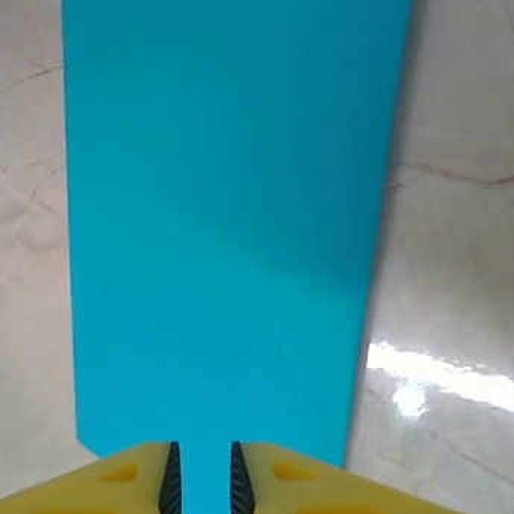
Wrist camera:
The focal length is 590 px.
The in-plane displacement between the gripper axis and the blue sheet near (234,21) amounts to 1 centimeter to the right and 6 centimeters up.
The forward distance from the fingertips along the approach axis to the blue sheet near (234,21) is 7 centimeters.
